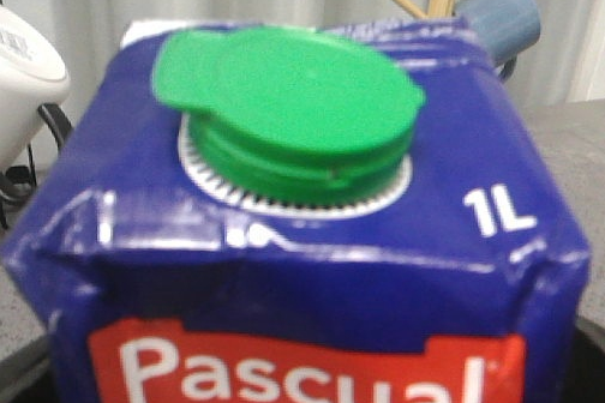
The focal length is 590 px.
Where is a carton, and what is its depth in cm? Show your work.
Position in the image: (301, 316)
Opposite edges: (9, 274), (587, 274)
Apparent size = 587 - 9 = 578 px
Physical size ≈ 5.9 cm
Distance from the camera = focal length × physical size / apparent size = 590 × 5.9 / 578 = 6.0 cm
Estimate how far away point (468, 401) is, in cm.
6.4
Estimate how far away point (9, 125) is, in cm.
34.2
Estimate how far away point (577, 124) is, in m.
0.758
